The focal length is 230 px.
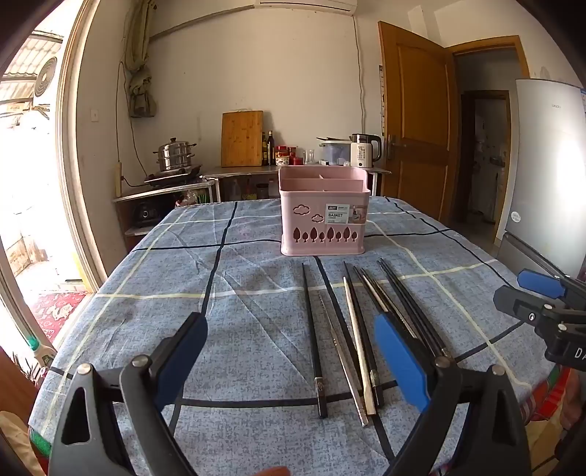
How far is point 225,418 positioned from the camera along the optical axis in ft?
0.45

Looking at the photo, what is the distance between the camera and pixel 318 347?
20.9cm

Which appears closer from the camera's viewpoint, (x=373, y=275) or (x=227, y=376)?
(x=227, y=376)

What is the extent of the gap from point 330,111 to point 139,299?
179.5 cm

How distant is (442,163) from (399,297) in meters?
1.80

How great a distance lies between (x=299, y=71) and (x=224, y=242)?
1.67m

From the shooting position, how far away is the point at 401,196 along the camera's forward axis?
60.29 inches

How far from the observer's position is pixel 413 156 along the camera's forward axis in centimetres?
139.1

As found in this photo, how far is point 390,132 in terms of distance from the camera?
130.1 cm

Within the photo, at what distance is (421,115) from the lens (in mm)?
1243

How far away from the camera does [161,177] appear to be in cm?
118.3

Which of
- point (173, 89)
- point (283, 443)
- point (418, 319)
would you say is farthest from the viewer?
point (173, 89)

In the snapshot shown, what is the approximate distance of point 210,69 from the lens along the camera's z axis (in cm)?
123.7

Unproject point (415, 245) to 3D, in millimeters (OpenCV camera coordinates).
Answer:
(251, -12, 400)

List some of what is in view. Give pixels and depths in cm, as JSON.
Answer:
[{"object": "blue-grey checked cloth", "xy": [154, 278], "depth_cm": 31.2}]

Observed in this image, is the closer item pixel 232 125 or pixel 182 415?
pixel 182 415

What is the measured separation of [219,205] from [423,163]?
5.137 feet

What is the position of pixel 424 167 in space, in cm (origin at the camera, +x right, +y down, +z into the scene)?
(105.1, -65.9, 143.9)
